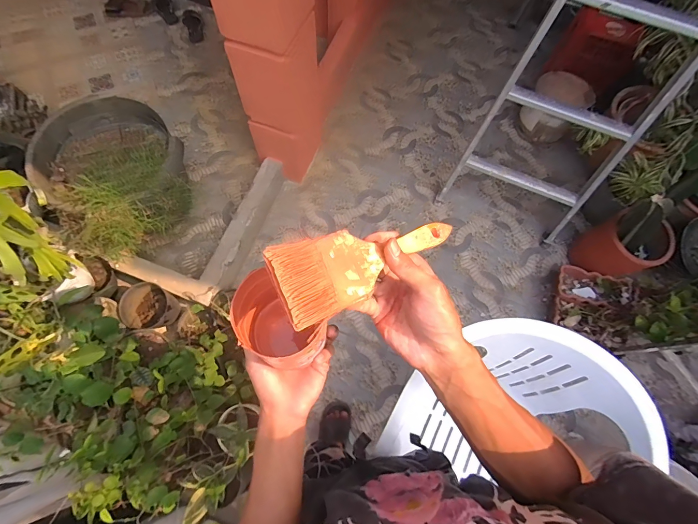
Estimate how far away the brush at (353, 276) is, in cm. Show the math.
Opposite edges: (280, 297), (450, 225)
Real size across the view ≈ 16.8 cm
Apparent size = √((450 − 280)² + (297 − 225)²) = 185 px
Focal length ≈ 350 px
Depth = focal length × real size ÷ apparent size = 350 × 16.8 ÷ 185 = 31.8 cm
